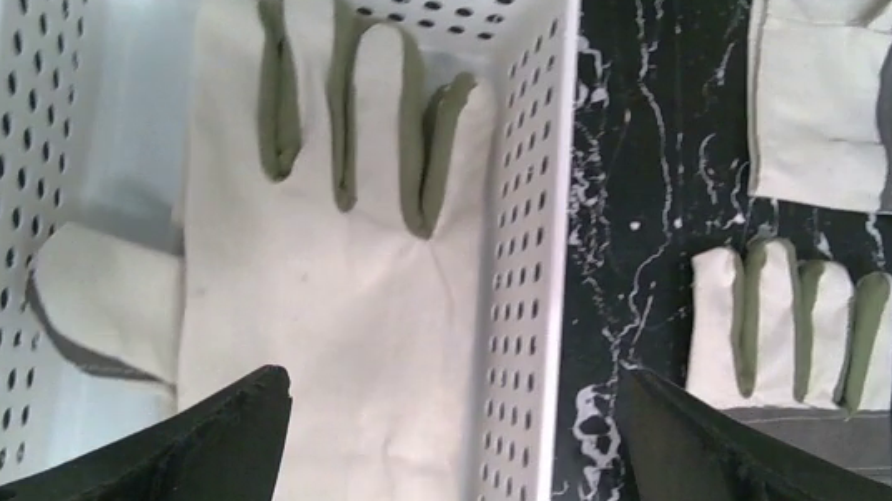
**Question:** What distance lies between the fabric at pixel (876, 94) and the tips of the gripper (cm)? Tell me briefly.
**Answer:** The distance from the fingertips to the fabric at pixel (876, 94) is 37.9cm.

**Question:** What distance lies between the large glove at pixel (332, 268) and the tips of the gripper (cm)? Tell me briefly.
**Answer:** The distance from the fingertips to the large glove at pixel (332, 268) is 16.1cm.

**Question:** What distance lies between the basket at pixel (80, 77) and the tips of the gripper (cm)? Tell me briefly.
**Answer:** The distance from the fingertips to the basket at pixel (80, 77) is 23.5cm.

